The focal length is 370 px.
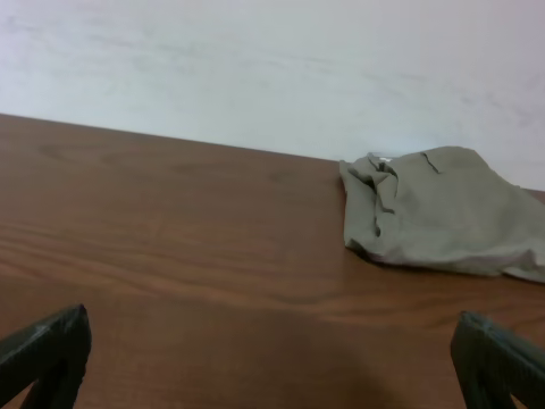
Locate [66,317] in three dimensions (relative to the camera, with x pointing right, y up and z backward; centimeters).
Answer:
(-4.8, -2.6, -8.5)

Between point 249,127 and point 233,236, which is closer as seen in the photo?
point 233,236

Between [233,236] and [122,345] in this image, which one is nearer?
[122,345]

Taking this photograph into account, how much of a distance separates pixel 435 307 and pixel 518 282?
125 mm

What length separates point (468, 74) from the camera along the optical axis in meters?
0.544

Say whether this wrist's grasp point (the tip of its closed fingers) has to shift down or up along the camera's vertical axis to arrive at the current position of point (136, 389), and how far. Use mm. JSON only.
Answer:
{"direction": "down", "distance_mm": 90}

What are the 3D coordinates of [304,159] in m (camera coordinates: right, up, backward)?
(0.053, 0.074, -0.606)

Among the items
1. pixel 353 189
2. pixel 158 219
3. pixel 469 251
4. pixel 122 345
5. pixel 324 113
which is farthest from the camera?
pixel 324 113

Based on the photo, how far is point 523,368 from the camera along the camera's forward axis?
0.228ft

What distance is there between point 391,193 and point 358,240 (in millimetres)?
83

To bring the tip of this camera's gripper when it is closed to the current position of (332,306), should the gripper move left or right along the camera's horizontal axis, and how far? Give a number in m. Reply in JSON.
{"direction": "right", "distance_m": 0.055}

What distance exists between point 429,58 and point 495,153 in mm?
200

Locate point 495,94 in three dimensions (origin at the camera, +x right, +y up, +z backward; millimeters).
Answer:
(340, 167, -556)

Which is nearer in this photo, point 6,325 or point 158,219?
point 6,325

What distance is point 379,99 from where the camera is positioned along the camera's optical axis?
0.568 metres

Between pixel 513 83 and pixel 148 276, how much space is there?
22.66 inches

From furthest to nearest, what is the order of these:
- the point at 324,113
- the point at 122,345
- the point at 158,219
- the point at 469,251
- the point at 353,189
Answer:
the point at 324,113 → the point at 353,189 → the point at 158,219 → the point at 469,251 → the point at 122,345

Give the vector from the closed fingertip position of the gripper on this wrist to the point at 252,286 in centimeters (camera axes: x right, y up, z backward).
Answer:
(-1.8, -4.2, -24.9)

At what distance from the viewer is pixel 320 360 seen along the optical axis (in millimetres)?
285

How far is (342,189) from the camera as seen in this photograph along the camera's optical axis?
535mm

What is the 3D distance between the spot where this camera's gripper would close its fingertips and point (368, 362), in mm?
228

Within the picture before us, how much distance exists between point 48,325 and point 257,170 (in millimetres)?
479

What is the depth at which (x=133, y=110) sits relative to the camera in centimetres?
59.6

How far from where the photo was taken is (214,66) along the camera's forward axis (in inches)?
21.87

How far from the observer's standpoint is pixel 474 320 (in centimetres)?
8.8

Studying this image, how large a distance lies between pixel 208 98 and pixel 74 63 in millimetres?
212

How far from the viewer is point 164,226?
1.333 feet
